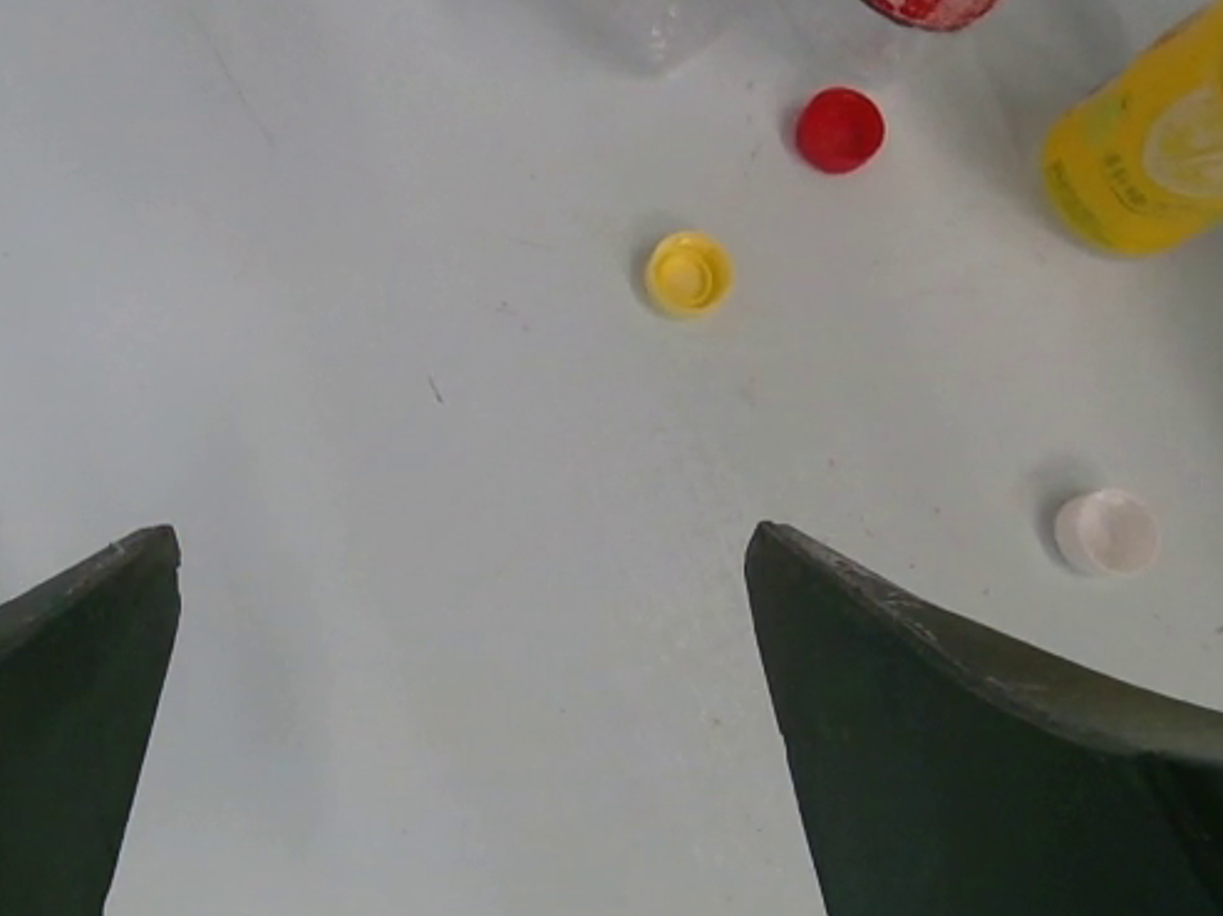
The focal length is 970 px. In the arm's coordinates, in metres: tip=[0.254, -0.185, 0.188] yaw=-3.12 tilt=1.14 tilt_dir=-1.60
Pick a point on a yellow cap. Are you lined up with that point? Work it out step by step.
Yellow cap: pixel (690, 271)
Spot straight below the gripper: (412, 628)
Gap right in the image ~ 0.101 m
Gap up in the image ~ 0.128 m
Image right, in the arm's axes = (cos(yaw), sin(yaw)) = (cos(-3.12), sin(-3.12)) = (-1.000, -0.022)
Image up, in the arm's axes = (-sin(yaw), cos(yaw)) = (0.022, -1.000)
Move = gap right * image right + gap up * image up = 0.101 * (-1.000, -0.022) + 0.128 * (0.022, -1.000) = (-0.098, -0.130) m
Target = tip + move = (0.254, -0.185) + (-0.098, -0.130) = (0.156, -0.315) m
Length of the move = sqrt((-0.098)**2 + (-0.130)**2) = 0.163 m
Lined up (within 0.02 m)? 0.163 >= 0.02, so no
